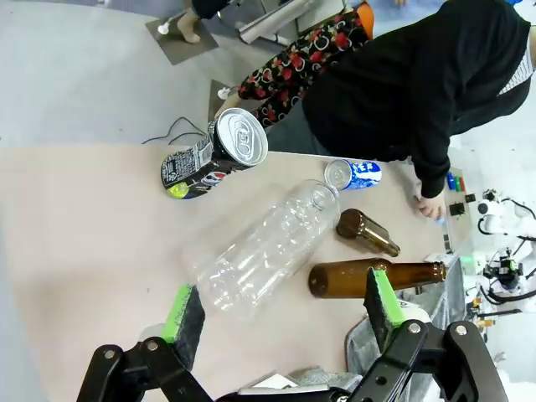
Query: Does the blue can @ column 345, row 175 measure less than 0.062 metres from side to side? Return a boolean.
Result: True
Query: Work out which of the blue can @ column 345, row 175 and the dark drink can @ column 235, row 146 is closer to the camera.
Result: Looks like the dark drink can.
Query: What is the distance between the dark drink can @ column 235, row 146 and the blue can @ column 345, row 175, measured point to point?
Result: Roughly 29.3 centimetres.
